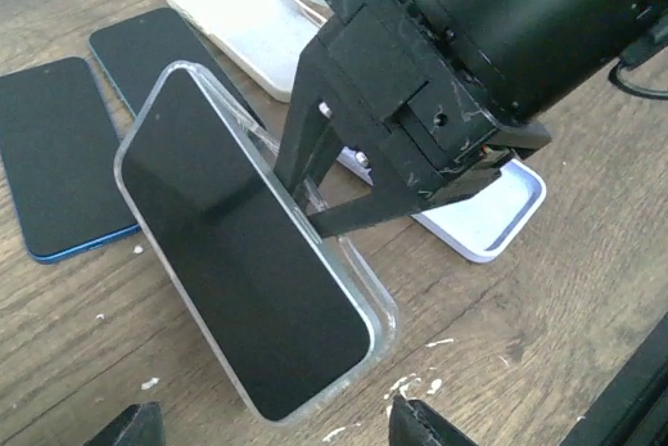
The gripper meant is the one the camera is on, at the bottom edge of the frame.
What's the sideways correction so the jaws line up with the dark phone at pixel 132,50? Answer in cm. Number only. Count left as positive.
+10.0
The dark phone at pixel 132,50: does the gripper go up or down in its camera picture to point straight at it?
up
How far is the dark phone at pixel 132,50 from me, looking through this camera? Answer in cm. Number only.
35.3
